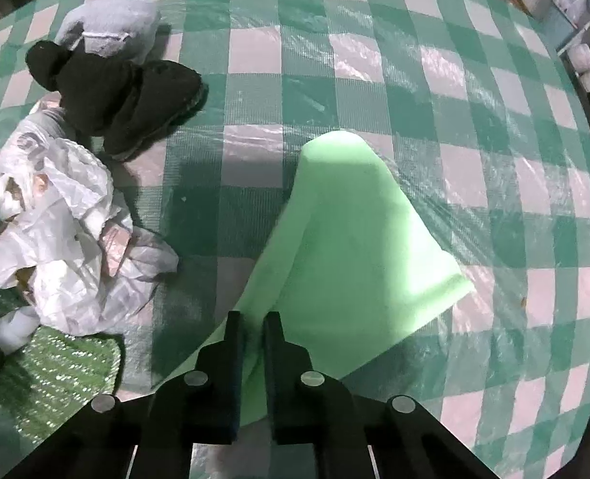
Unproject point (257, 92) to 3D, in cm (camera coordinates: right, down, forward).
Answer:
(-1.8, -7.9, 14.4)

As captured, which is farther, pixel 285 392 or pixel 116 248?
pixel 116 248

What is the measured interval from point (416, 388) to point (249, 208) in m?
0.122

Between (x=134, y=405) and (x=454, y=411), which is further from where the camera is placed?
(x=454, y=411)

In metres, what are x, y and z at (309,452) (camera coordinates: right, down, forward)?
(0.010, 0.098, 0.112)

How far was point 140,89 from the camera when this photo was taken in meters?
0.109

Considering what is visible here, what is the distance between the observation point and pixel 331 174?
139 mm

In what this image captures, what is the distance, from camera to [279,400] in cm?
7.1

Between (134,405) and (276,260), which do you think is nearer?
(134,405)

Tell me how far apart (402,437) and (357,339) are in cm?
7.1

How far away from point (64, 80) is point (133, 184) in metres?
0.066

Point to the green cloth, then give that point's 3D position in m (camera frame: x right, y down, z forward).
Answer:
(350,235), at (0.026, -0.002, 0.135)

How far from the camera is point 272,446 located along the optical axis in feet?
0.365

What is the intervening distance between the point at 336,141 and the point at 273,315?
88mm

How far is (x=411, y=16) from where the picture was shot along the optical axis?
15.1 centimetres

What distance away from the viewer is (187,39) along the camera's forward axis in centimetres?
14.2

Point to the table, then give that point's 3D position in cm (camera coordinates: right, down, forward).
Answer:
(360,57), at (4.2, -10.7, 15.0)

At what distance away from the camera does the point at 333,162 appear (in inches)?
5.50

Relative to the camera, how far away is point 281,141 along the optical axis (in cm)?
14.3
